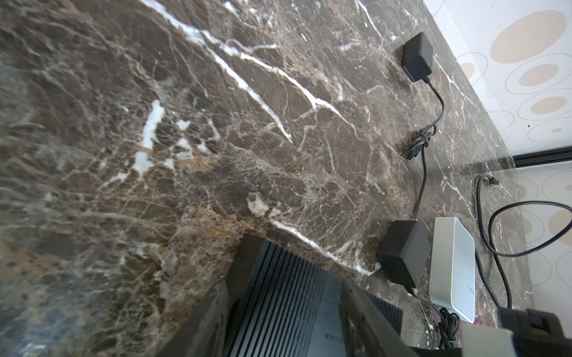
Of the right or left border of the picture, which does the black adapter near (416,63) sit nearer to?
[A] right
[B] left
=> A
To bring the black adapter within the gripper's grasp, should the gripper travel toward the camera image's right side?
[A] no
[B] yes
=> B
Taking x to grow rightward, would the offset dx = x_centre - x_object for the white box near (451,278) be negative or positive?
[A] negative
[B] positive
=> A
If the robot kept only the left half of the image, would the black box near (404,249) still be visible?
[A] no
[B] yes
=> A
